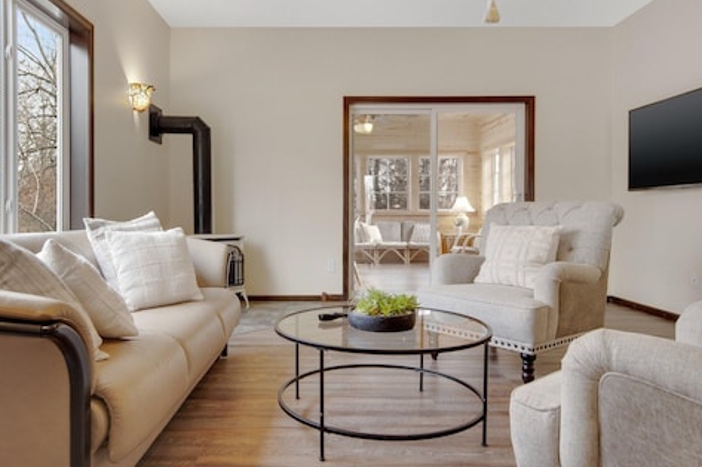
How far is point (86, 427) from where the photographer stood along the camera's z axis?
1257 mm

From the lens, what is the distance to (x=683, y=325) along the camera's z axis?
1715 millimetres

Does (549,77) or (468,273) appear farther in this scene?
(549,77)

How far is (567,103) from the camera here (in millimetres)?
5131

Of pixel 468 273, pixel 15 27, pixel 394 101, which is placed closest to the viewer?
pixel 15 27

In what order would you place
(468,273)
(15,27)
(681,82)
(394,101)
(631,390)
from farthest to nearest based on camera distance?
(394,101), (681,82), (468,273), (15,27), (631,390)

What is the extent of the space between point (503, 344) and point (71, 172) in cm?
281

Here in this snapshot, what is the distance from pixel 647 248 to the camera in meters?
4.67

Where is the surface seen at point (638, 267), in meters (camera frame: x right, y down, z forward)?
(2.62, 0.30, 4.81)

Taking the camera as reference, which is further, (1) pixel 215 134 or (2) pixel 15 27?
(1) pixel 215 134

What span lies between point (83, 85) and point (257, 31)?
2.23 meters

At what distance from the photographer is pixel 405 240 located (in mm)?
5519

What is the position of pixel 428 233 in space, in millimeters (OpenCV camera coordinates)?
(804, -6, 5364)

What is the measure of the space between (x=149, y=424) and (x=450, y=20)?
4.47 m

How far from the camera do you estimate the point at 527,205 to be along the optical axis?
349cm

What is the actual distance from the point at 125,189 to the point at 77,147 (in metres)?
0.68

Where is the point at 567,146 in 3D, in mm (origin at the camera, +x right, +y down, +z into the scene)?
(2161, -886, 5164)

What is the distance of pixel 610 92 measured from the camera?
515cm

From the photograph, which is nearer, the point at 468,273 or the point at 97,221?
the point at 97,221

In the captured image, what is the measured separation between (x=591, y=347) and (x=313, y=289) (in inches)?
159

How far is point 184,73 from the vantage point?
4.85 m

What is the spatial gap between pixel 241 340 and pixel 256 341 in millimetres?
119

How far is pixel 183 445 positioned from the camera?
6.51 ft
